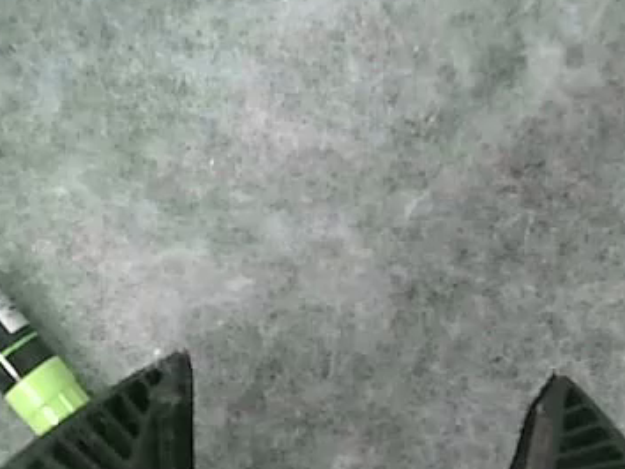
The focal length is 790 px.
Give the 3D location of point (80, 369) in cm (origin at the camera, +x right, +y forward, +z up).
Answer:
(-4.7, 15.9, -2.8)

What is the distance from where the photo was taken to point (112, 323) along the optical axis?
0.16m

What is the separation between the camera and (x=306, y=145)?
6.77 inches

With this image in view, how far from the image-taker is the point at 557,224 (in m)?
0.18

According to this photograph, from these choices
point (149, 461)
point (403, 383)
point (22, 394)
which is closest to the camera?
point (149, 461)

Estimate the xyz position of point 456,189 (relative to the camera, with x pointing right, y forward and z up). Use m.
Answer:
(0.031, 0.177, 0.010)

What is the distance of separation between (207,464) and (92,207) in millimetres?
58

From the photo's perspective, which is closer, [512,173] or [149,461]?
[149,461]

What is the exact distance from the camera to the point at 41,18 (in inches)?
6.44

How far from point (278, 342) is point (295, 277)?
1.4 cm

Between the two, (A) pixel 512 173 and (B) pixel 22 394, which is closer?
(B) pixel 22 394

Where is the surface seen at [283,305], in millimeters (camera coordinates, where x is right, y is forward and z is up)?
(-6, 168, -15)

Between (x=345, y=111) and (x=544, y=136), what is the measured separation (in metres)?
0.04

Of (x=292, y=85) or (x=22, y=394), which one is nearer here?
(x=22, y=394)

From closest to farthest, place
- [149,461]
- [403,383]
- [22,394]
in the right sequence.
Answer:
[149,461] → [22,394] → [403,383]

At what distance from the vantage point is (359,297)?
0.563 feet

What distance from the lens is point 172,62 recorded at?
0.551 ft

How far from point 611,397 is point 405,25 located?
9.4cm

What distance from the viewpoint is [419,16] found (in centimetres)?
17.9

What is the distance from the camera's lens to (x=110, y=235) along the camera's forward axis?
16.3 cm

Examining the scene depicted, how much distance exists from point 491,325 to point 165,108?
85mm

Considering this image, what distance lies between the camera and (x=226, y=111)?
0.17m
